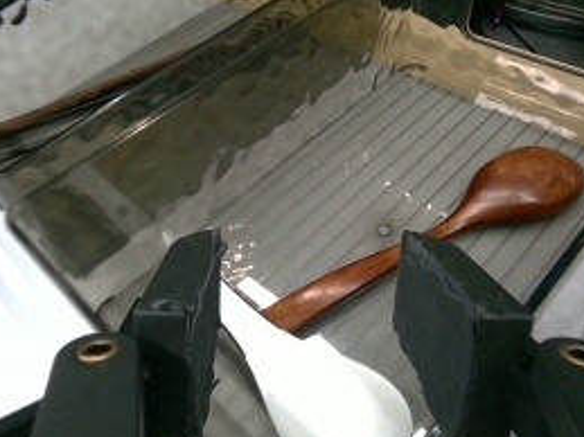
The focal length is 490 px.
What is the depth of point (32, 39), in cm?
31.8
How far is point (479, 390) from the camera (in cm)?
7.2
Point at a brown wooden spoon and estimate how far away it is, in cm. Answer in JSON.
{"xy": [458, 217], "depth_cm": 22.9}
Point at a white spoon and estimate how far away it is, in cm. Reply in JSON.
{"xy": [314, 395], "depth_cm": 17.4}
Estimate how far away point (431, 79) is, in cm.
30.9
